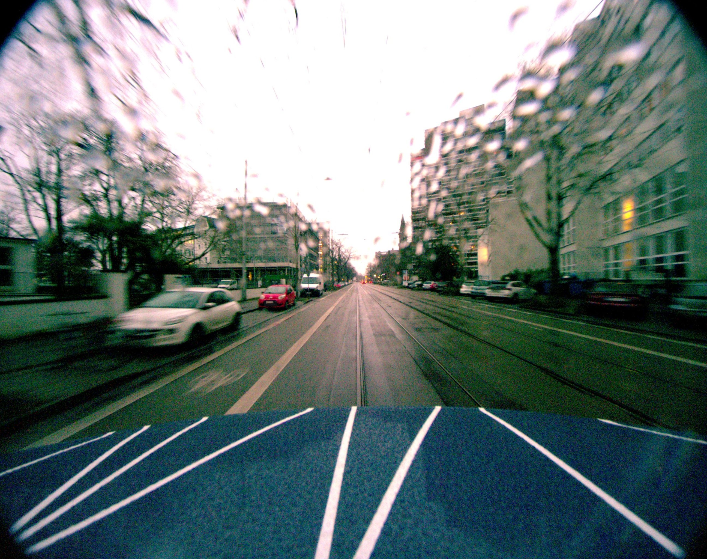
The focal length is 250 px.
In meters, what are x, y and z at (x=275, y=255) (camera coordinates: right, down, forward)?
(-19.07, -6.44, 59.43)

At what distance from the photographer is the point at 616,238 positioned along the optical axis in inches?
810

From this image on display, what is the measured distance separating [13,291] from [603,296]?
28.1m

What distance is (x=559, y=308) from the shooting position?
41.4 ft

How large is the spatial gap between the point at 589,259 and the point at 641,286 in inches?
267

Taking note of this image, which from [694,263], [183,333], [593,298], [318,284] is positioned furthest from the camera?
[318,284]

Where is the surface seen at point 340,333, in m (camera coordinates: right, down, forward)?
(-0.46, 1.65, 7.99)

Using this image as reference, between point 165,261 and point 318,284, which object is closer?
point 165,261

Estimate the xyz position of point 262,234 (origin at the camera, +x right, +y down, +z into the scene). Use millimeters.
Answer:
(-22787, -11883, 61156)

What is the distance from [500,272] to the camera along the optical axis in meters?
32.9

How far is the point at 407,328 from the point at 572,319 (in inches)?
279

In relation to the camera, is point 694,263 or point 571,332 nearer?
point 571,332

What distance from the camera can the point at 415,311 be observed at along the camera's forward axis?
43.1 feet

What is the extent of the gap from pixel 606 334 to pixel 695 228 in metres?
10.3

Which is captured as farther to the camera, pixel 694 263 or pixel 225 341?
pixel 694 263

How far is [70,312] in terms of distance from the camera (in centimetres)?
766

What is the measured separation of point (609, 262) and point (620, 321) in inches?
715

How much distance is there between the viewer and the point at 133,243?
1512 cm

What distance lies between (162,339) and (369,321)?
22.5 ft

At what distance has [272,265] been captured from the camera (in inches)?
2199

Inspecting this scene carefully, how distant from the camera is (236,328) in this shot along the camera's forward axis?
843 centimetres

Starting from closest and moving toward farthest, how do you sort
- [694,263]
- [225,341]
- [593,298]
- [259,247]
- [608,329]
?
1. [225,341]
2. [608,329]
3. [593,298]
4. [694,263]
5. [259,247]

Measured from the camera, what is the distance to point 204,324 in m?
6.61
